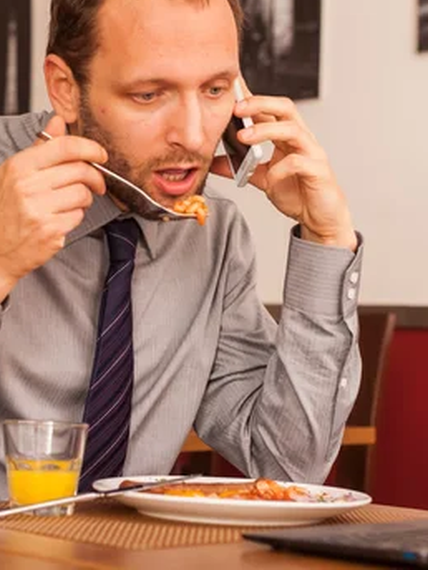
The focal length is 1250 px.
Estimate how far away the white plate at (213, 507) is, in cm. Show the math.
Endpoints: (94, 488), (367, 503)
Real size ≈ 25.9 cm
Size in the image = √((367 − 94)² + (503 − 488)²) = 273 px
Distance = focal length × real size / size in the image = 1250 × 25.9 / 273 = 118.6 cm
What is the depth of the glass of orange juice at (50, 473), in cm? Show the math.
Endpoints: (46, 420), (46, 515)
Real size ≈ 9.4 cm
Size in the image = 515 − 420 = 95 px
Distance = focal length × real size / size in the image = 1250 × 9.4 / 95 = 123.7 cm
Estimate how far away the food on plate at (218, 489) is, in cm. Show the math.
Endpoints: (119, 489), (329, 493)
Real size ≈ 21.8 cm
Size in the image = √((329 − 119)² + (493 − 489)²) = 210 px
Distance = focal length × real size / size in the image = 1250 × 21.8 / 210 = 129.8 cm
